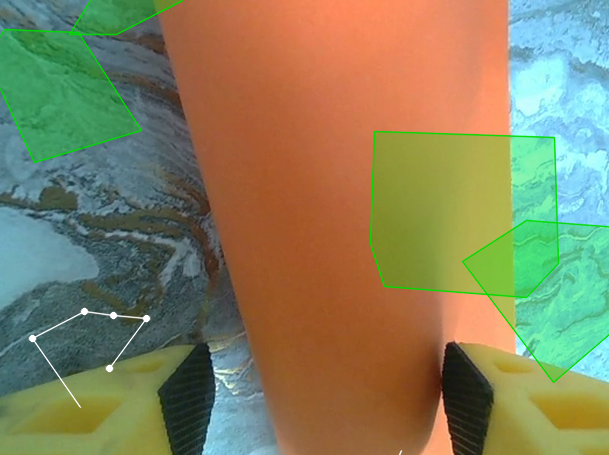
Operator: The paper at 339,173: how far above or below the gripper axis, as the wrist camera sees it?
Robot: 4.1 centimetres up
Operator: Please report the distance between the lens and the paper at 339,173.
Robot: 7.8 centimetres
